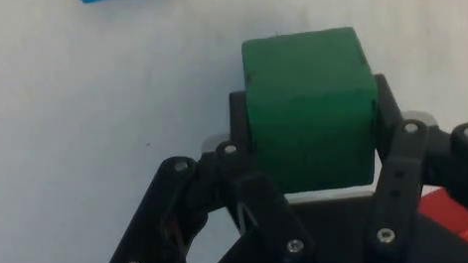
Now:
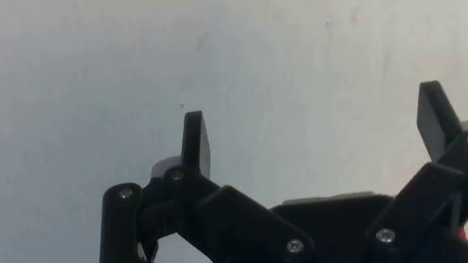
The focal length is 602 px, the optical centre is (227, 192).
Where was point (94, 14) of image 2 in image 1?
[31, 70]
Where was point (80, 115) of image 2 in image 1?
[50, 171]
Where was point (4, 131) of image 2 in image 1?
out of view
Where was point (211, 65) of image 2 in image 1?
[164, 98]
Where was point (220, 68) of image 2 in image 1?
[174, 99]
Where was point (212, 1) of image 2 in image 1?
[144, 33]
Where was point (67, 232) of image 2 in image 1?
out of view
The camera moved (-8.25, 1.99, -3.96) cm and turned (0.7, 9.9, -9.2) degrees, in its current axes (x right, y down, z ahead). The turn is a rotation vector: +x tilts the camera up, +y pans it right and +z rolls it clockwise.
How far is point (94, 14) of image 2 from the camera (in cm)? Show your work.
Same point in image 1: (31, 70)
Lens distortion: small
Corrected for the turn = (31, 70) rotated by (-0.7, -9.9, 9.2) degrees = (-67, 29)
Shift in x = -67 - 94 = -161 px
Pixels from centre = -67 - 227 = -294 px
Depth = (focal length × move right - pixels from centre × move ahead) / shift = (602 × (-8.25) - (-294) × (-3.96)) / (-161) = (-4966.5 - 1164.24) / (-161) = -6130.74 / (-161) = 38.1 cm
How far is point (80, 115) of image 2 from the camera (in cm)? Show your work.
Same point in image 1: (50, 171)
Lens distortion: small
Corrected for the turn = (50, 171) rotated by (-0.7, -9.9, 9.2) degrees = (-64, 138)
Shift in x = -64 - 80 = -144 px
Pixels from centre = -64 - 227 = -291 px
Depth = (focal length × move right - pixels from centre × move ahead) / shift = (602 × (-8.25) - (-291) × (-3.96)) / (-144) = (-4966.5 - 1152.36) / (-144) = -6118.86 / (-144) = 42.5 cm
